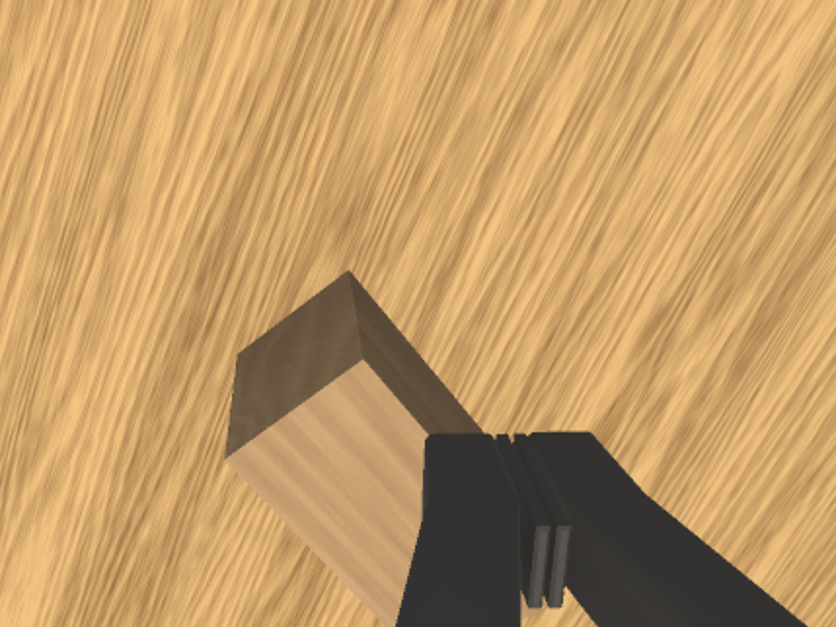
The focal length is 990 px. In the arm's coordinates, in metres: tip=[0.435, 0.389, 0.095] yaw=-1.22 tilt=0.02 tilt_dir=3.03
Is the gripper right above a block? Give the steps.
Block: at (343, 437)
Going straight down, the gripper lands at: (392, 173)
Offset right in the image ≈ -0.017 m
Offset up in the image ≈ -0.052 m
Image right, in the arm's axes = (cos(yaw), sin(yaw)) = (cos(-1.22), sin(-1.22)) = (0.344, -0.939)
Image up, in the arm's axes = (-sin(yaw), cos(yaw)) = (0.939, 0.344)
Move = offset right * image right + offset up * image up = -0.017 * (0.344, -0.939) + (-0.052) * (0.939, 0.344) = (-0.055, -0.002) m
Target = tip + move = (0.435, 0.389) + (-0.055, -0.002) = (0.380, 0.387) m
Length of the move = sqrt((-0.055)^2 + (-0.002)^2) = 0.055 m
Lined up (within 0.02 m)? 0.055 >= 0.02, so no
